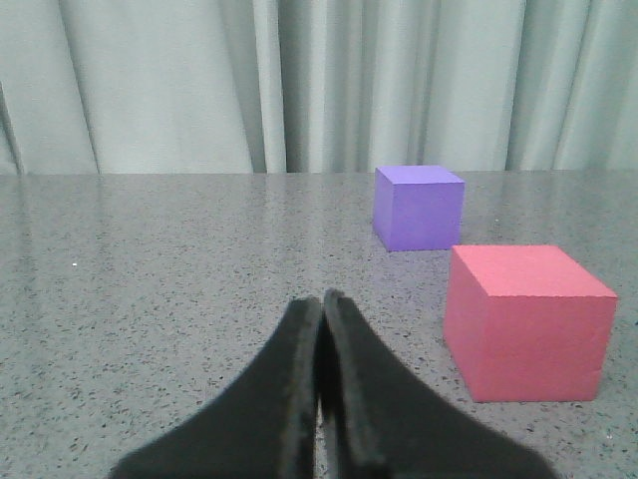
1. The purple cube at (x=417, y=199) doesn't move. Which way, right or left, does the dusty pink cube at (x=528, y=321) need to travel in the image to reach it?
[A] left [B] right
[A]
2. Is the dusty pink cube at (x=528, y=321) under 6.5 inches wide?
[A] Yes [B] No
[A]
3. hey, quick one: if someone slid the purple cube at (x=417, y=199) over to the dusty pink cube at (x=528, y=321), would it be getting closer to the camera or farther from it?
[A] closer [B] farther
[A]
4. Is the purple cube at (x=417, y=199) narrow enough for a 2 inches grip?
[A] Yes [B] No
[B]
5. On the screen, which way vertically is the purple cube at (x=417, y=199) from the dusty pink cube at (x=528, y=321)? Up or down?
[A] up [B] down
[A]
